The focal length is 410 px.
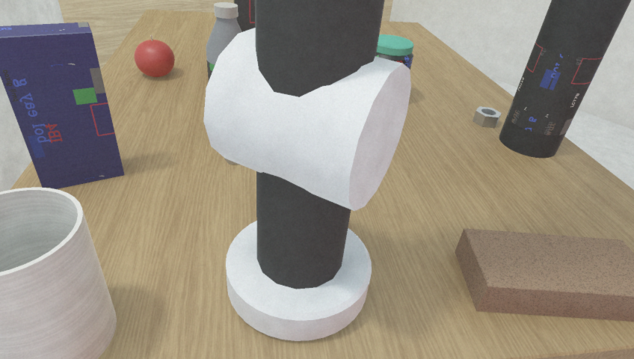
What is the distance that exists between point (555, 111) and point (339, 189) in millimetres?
479

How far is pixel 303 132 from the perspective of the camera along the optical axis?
239mm

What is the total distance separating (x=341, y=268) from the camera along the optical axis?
359 mm

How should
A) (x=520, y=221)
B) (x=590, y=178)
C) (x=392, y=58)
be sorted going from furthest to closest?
1. (x=392, y=58)
2. (x=590, y=178)
3. (x=520, y=221)

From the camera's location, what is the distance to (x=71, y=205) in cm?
28.9

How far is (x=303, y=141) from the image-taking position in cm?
24.1

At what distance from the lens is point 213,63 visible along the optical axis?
545mm

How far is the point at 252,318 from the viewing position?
1.094ft

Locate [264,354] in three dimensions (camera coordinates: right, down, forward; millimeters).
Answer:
(-42, 139, 325)

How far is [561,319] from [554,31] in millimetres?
377

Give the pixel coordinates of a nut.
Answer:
(487, 117)

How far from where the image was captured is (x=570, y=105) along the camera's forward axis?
1.889 feet

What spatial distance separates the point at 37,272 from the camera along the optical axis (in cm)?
24.1

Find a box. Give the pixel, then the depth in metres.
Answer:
(60, 102), 0.423 metres

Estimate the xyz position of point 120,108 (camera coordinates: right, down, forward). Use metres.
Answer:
(-0.311, -0.113, 0.645)

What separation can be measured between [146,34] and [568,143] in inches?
35.65

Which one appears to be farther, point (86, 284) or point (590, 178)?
point (590, 178)

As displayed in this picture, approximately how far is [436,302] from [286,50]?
0.275 m

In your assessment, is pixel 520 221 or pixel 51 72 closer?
pixel 51 72
